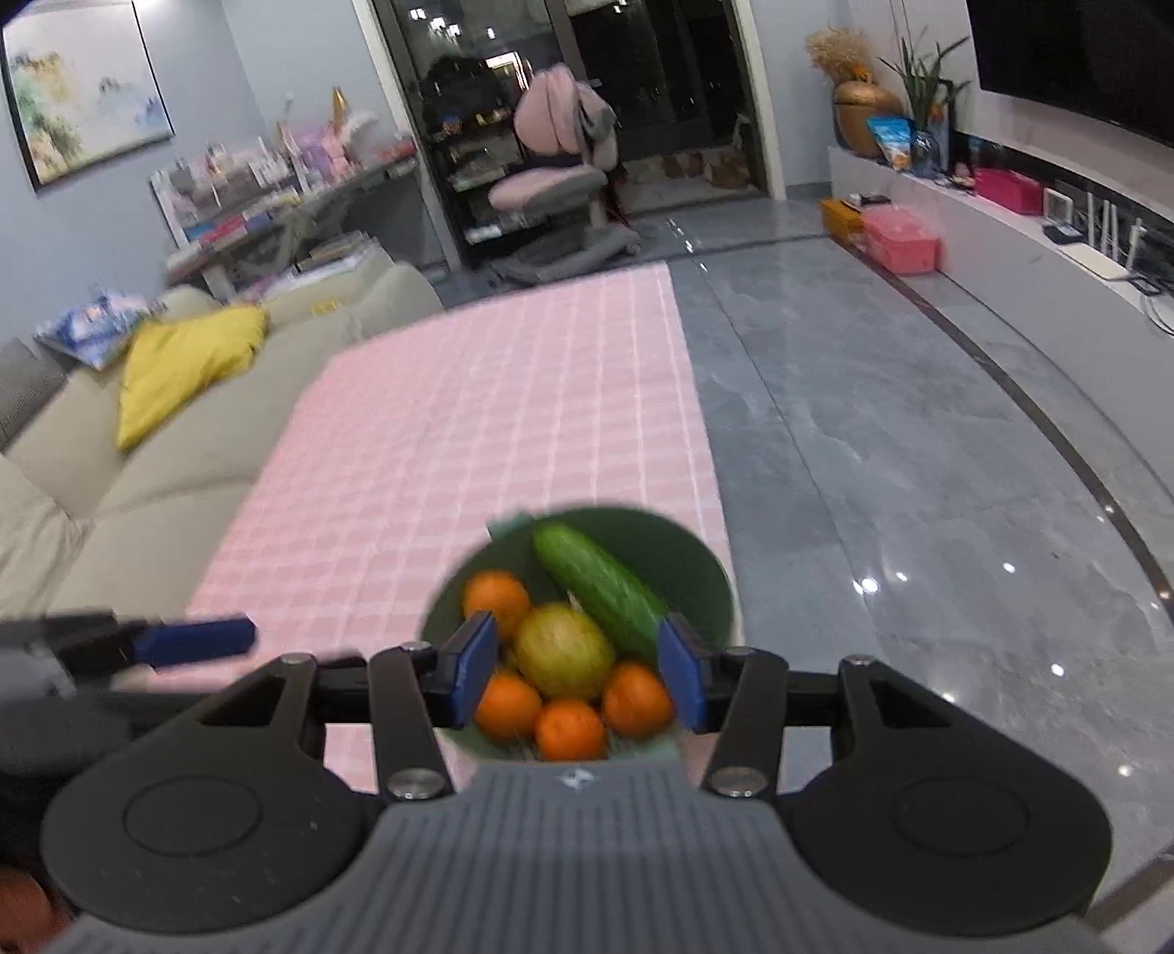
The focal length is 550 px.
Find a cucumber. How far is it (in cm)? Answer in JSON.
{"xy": [629, 614], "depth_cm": 32.9}
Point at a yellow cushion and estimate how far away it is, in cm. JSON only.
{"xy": [173, 359], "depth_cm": 112.6}
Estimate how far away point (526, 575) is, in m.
0.400
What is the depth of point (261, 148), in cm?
190.2
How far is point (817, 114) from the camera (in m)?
2.085
